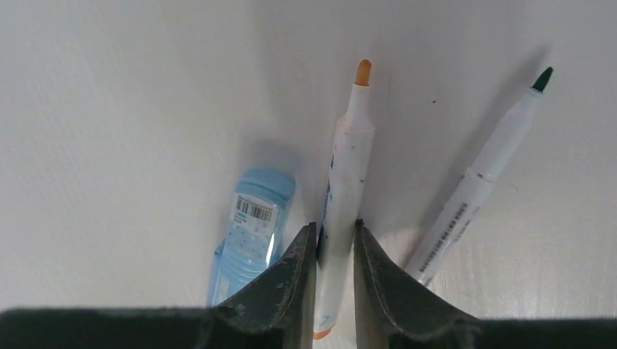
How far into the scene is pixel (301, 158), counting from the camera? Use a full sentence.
The depth of pixel (301, 158) is 14.4 cm.
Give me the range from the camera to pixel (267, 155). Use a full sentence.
The camera is separated from pixel (267, 155) by 14.7 cm.
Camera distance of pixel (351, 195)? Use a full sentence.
In this image, the depth of pixel (351, 195) is roughly 13.6 cm.
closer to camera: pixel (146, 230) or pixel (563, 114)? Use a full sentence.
From the camera's viewpoint, the closer of pixel (146, 230) and pixel (563, 114) is pixel (563, 114).
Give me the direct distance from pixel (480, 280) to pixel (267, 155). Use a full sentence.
A straight line from pixel (480, 280) to pixel (267, 155) would be 9.2 cm long.
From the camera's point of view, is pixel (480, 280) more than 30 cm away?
No.
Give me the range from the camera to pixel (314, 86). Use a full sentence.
Pixel (314, 86) lies at roughly 13.2 cm from the camera.
